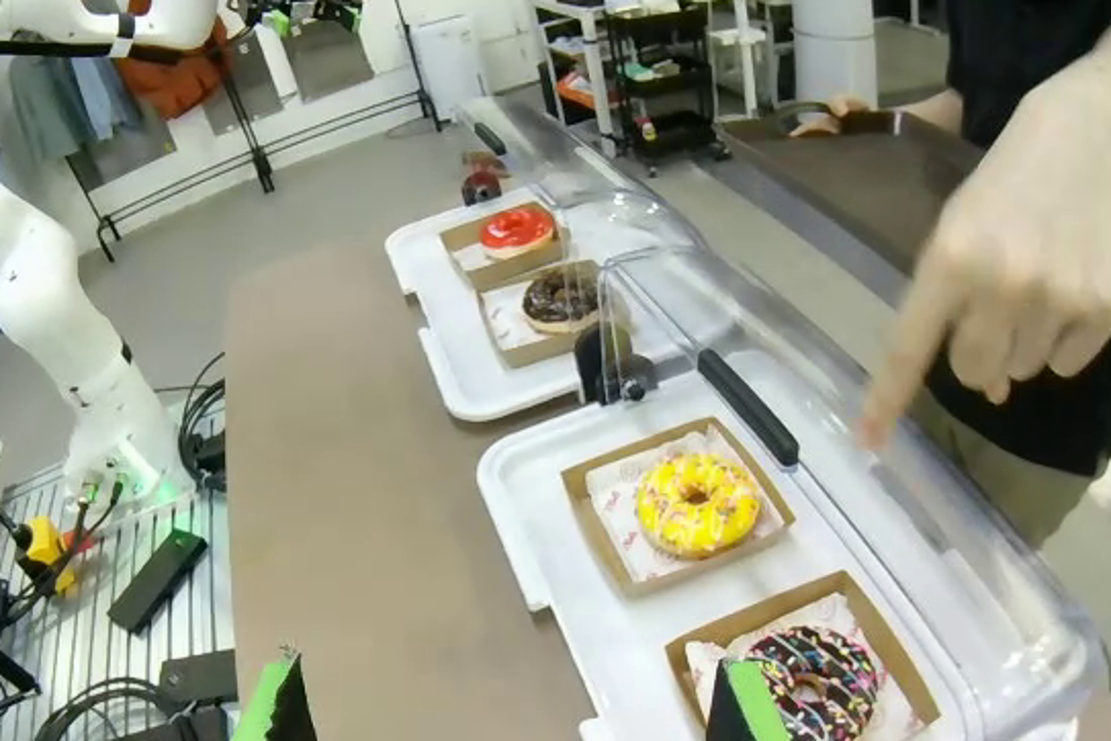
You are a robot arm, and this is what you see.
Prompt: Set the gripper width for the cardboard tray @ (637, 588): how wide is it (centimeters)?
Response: Approximately 15.0 centimeters.

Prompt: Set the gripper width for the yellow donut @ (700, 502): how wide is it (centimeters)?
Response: Approximately 9.4 centimeters.

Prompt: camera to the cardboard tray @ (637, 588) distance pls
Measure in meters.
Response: Maybe 0.527 meters.

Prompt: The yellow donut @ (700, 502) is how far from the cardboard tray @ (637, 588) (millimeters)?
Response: I get 96 millimeters.

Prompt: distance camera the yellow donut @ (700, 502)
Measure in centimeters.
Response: Estimated at 56.9 centimeters.

